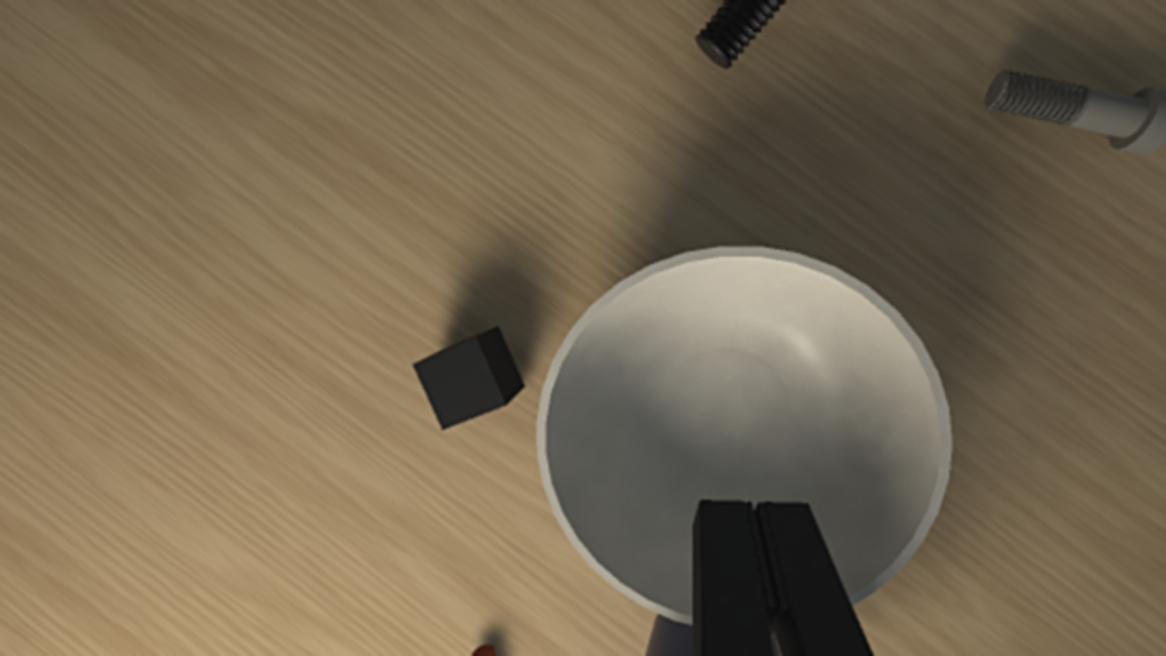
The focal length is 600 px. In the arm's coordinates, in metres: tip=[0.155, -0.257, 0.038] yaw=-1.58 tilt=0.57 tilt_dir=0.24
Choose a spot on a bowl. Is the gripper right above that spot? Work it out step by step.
Bowl: at (740, 418)
Going straight down, the gripper lands at: (719, 391)
Offset right in the picture ≈ 0.008 m
Offset up in the picture ≈ -0.010 m
Picture right, in the arm's axes = (cos(yaw), sin(yaw)) = (cos(-1.58), sin(-1.58)) = (-0.009, -1.000)
Picture up, in the arm's axes = (-sin(yaw), cos(yaw)) = (1.000, -0.009)
Move = offset right * picture right + offset up * picture up = 0.008 * (-0.009, -1.000) + (-0.010) * (1.000, -0.009) = (-0.010, -0.008) m
Goal = tip + move = (0.155, -0.257) + (-0.010, -0.008) = (0.145, -0.265) m
Length of the move = sqrt((-0.010)^2 + (-0.008)^2) = 0.013 m
Lined up (within 0.02 m)? 0.013 < 0.02, so yes
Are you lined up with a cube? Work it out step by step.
Cube: at (469, 378)
Going straight down, the gripper lands at: (719, 391)
Offset right in the picture ≈ -0.090 m
Offset up in the picture ≈ 0.004 m
Picture right, in the arm's axes = (cos(yaw), sin(yaw)) = (cos(-1.58), sin(-1.58)) = (-0.009, -1.000)
Picture up, in the arm's axes = (-sin(yaw), cos(yaw)) = (1.000, -0.009)
Move = offset right * picture right + offset up * picture up = -0.090 * (-0.009, -1.000) + 0.004 * (1.000, -0.009) = (0.005, 0.090) m
Goal = tip + move = (0.155, -0.257) + (0.005, 0.090) = (0.160, -0.167) m
Length of the move = sqrt(0.005^2 + 0.090^2) = 0.090 m
Lined up (within 0.02 m)? 0.090 >= 0.02, so no
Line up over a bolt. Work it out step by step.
Bolt: at (1084, 108)
Going straight down, the gripper lands at: (719, 391)
Offset right in the picture ≈ 0.101 m
Offset up in the picture ≈ 0.099 m
Picture right, in the arm's axes = (cos(yaw), sin(yaw)) = (cos(-1.58), sin(-1.58)) = (-0.009, -1.000)
Picture up, in the arm's axes = (-sin(yaw), cos(yaw)) = (1.000, -0.009)
Move = offset right * picture right + offset up * picture up = 0.101 * (-0.009, -1.000) + 0.099 * (1.000, -0.009) = (0.098, -0.102) m
Goal = tip + move = (0.155, -0.257) + (0.098, -0.102) = (0.253, -0.359) m
Length of the move = sqrt(0.098^2 + (-0.102)^2) = 0.141 m
Lined up before moving (within 0.02 m)? 0.141 >= 0.02, so no
